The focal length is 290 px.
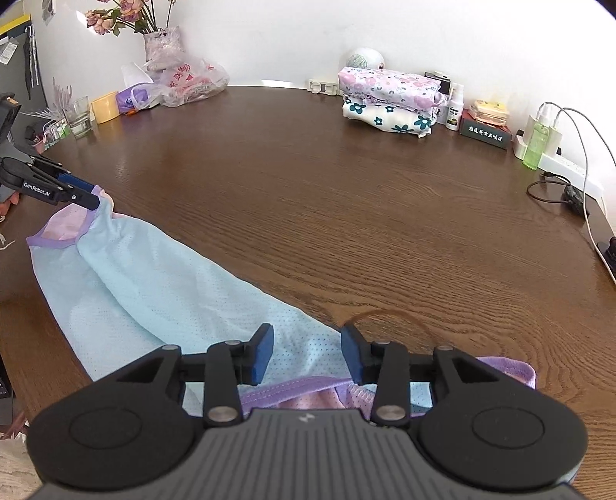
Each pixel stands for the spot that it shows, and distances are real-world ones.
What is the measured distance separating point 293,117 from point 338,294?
0.39m

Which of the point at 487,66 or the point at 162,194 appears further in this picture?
the point at 487,66

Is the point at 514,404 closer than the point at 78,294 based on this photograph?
Yes

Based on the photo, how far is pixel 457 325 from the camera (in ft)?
0.61

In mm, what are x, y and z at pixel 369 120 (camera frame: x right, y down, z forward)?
(97, -226, 417)

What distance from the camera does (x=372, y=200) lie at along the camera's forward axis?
28.8 centimetres

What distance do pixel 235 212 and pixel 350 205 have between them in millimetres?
114

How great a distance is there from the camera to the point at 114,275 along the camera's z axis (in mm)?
208

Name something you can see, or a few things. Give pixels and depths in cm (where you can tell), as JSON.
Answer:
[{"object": "glass", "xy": [79, 115]}, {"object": "power strip", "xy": [558, 162]}, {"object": "light blue mesh garment", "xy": [166, 285]}, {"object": "brown table", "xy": [347, 200], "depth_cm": 28.8}]

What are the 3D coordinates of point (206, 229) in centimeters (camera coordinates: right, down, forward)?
(-9.5, -2.9, 25.8)

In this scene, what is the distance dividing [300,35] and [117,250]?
2.150 ft

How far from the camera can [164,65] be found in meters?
0.63

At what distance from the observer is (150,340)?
6.84 inches

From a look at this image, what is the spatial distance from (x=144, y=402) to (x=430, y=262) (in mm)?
228

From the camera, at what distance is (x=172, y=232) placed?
257mm

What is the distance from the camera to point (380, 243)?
0.24m

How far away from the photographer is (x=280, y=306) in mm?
191

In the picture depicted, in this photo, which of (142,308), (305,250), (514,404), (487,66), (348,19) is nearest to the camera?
(514,404)
